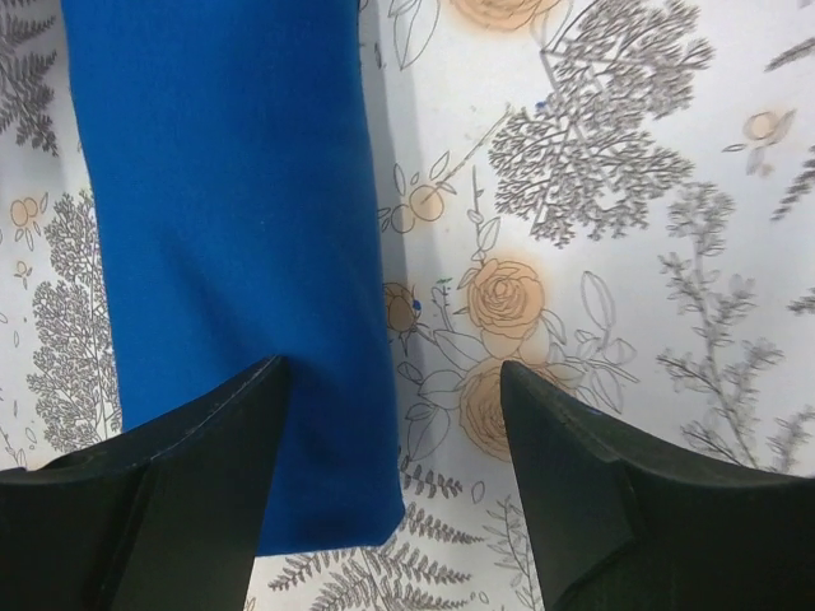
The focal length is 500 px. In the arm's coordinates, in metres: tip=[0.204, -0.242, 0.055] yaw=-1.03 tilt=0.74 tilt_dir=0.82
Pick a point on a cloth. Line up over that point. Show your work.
Cloth: at (222, 108)
Where the gripper would land: (418, 343)
Gap right in the image: about -0.046 m
Gap up in the image: about 0.074 m
Image right, in the arm's axes = (cos(yaw), sin(yaw)) = (cos(-1.03), sin(-1.03)) = (0.515, -0.857)
Image up, in the arm's axes = (-sin(yaw), cos(yaw)) = (0.857, 0.515)
Move = gap right * image right + gap up * image up = -0.046 * (0.515, -0.857) + 0.074 * (0.857, 0.515) = (0.040, 0.078) m
Goal = tip + move = (0.204, -0.242) + (0.040, 0.078) = (0.244, -0.164) m
Distance to move = sqrt(0.040^2 + 0.078^2) = 0.088 m
Already lined up (within 0.02 m)? 0.088 >= 0.02, so no
